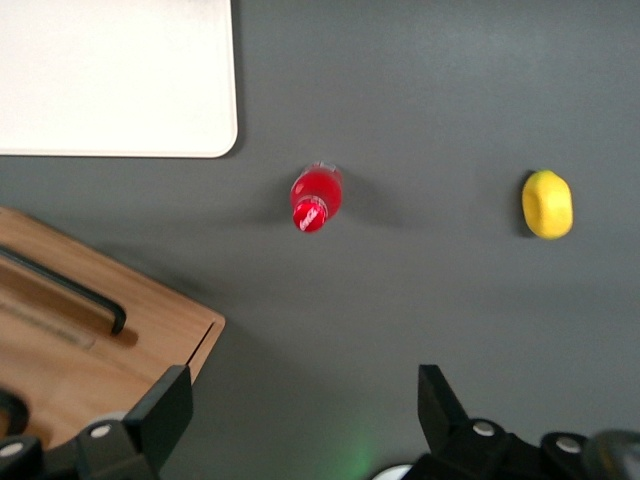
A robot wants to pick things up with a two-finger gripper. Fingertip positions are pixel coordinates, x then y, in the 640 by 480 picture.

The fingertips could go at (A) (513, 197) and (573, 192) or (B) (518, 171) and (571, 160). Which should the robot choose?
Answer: A

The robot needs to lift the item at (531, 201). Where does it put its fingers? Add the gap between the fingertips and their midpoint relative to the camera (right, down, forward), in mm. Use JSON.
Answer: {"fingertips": [[508, 207], [578, 200]], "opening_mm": 85, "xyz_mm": [267, -44, 467]}

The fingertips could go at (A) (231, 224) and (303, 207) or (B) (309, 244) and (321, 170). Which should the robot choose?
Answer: B

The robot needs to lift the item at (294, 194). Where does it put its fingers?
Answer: [[278, 200], [345, 205]]

